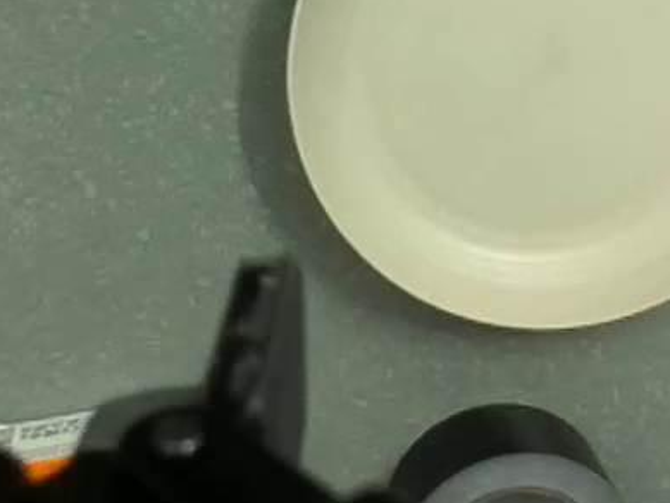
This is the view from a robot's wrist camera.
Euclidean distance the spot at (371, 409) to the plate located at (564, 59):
20.2 centimeters
